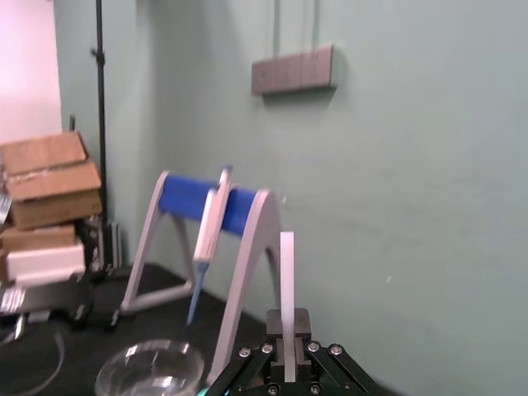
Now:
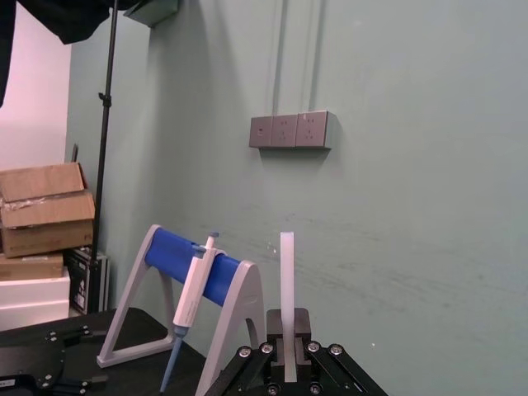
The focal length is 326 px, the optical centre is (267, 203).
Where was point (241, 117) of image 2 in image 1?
[240, 64]
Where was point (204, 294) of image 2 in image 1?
[222, 228]
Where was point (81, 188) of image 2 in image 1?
[83, 157]
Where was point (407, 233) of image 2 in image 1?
[420, 164]
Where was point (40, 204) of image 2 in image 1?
[44, 175]
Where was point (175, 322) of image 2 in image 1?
[196, 257]
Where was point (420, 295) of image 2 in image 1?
[434, 225]
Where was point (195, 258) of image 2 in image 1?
[210, 193]
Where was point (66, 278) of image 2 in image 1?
[79, 246]
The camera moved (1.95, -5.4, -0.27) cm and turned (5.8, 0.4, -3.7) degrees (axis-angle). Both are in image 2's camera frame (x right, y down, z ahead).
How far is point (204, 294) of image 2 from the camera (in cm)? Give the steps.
Match in image 1: (222, 228)
Lens distortion: small
With the camera's turn undone = (222, 228) rotated by (-5.8, -0.4, 3.7) degrees = (216, 258)
Shift in y = 258 − 294 = -36 px
Pixels from centre = 258 − 203 = 55 px
Depth = (focal length × move down − pixels from centre × move ahead) / shift = (326 × (-5.4) − 55 × (-0.27)) / (-36) = (-1760.4 − (-14.85)) / (-36) = -1745.55 / (-36) = 48.5 cm
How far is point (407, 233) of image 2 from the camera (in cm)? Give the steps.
Match in image 1: (420, 164)
Lens distortion: small
With the camera's turn undone = (420, 164) rotated by (-5.8, -0.4, 3.7) degrees = (418, 207)
Shift in y = 207 − 233 = -26 px
Pixels from centre = 207 − 203 = 4 px
Depth = (focal length × move down − pixels from centre × move ahead) / shift = (326 × (-5.4) − 4 × (-0.27)) / (-26) = (-1760.4 − (-1.08)) / (-26) = -1759.32 / (-26) = 67.7 cm
